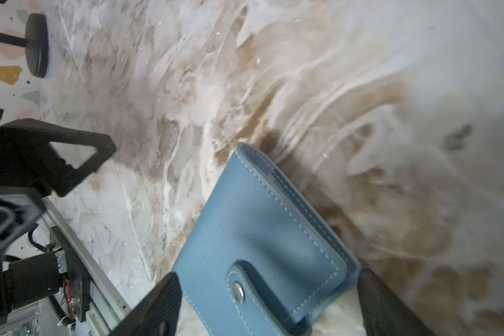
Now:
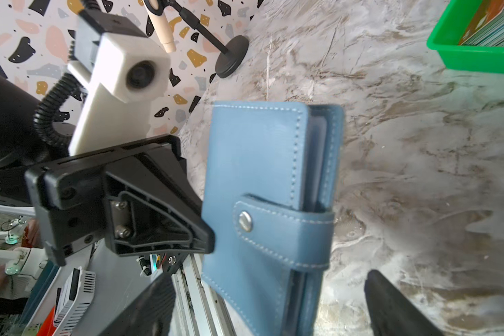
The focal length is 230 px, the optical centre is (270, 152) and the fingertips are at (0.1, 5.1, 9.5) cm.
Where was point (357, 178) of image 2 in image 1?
[156, 78]
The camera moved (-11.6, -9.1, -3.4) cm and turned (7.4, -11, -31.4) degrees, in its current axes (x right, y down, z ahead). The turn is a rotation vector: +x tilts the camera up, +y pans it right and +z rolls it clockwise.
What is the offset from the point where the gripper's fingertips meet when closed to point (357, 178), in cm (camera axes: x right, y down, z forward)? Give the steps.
In image 1: (156, 78)
Lens distortion: small
Without the rotation = (156, 78) rotated by (-7.4, 11, 31.4) degrees = (250, 79)
Disparity in x = 250 - 357 = -107 px
Pixels from centre = 250 - 270 = -20 px
Depth = (focal length · move right - pixels from centre · move ahead) / disparity = (230 · (-11.6) - (-20) · (-3.4)) / (-107) = (-2668 - 68) / (-107) = -2736 / (-107) = 25.6 cm
Right of the camera ≈ 9.7 cm
Down from the camera ≈ 2.7 cm
Offset = (right, down, depth) - fingertips = (9.7, 2.7, 25.6) - (0.1, 5.1, 9.5) = (9.6, -2.4, 16.1) cm
If I closed now, would that point be between the fingertips? no
